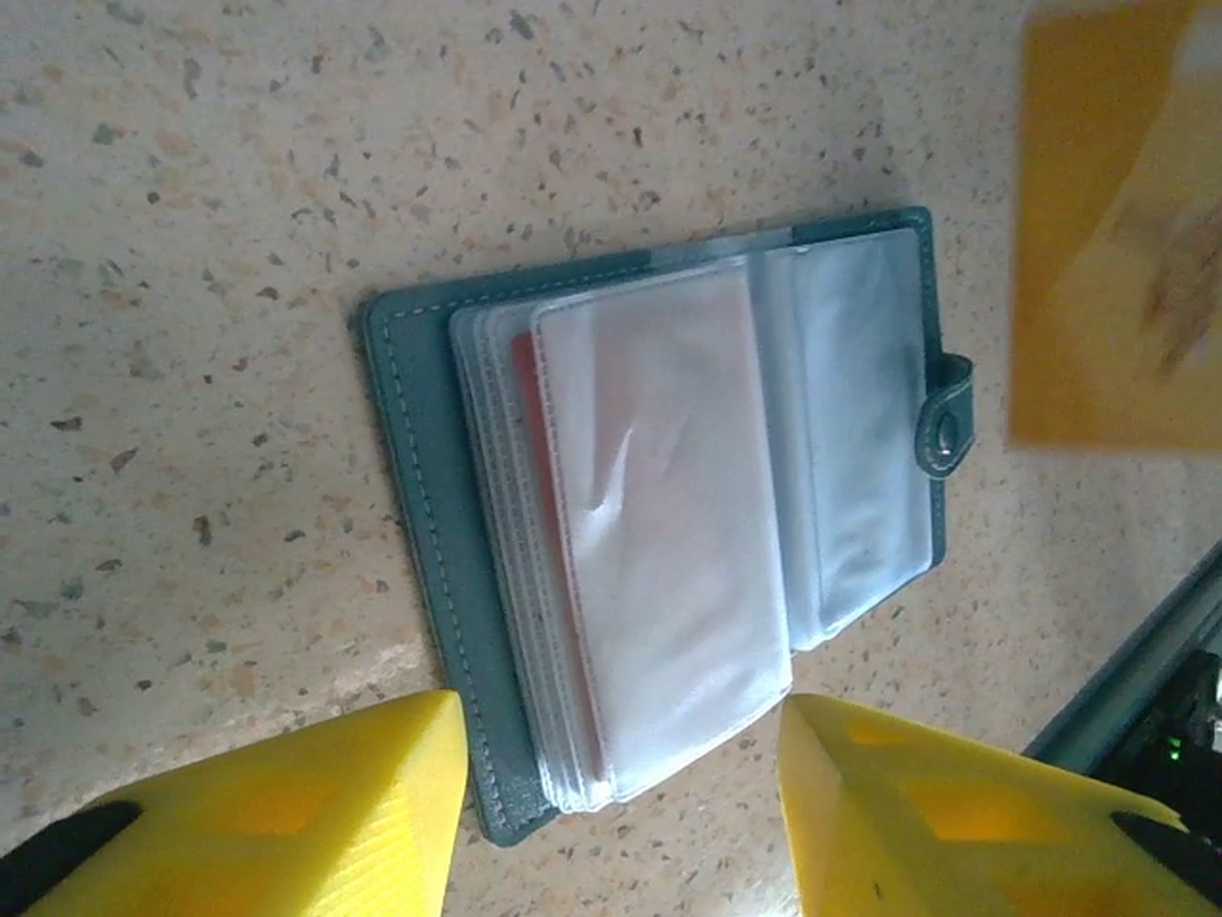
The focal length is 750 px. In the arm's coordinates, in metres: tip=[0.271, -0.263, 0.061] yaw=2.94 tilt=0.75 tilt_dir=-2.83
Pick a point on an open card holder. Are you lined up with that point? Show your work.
Open card holder: at (411, 497)
Where the gripper would land if lowered vertically: (457, 630)
Offset right in the image: about -0.007 m
Offset up in the image: about 0.024 m
Image right, in the arm's axes = (cos(yaw), sin(yaw)) = (cos(2.94), sin(2.94)) = (-0.980, 0.200)
Image up, in the arm's axes = (-sin(yaw), cos(yaw)) = (-0.200, -0.980)
Move = offset right * image right + offset up * image up = -0.007 * (-0.980, 0.200) + 0.024 * (-0.200, -0.980) = (0.002, -0.025) m
Target = tip + move = (0.271, -0.263) + (0.002, -0.025) = (0.273, -0.288) m
Distance to move = sqrt(0.002^2 + (-0.025)^2) = 0.025 m
Lined up (within 0.02 m)? 0.025 >= 0.02, so no
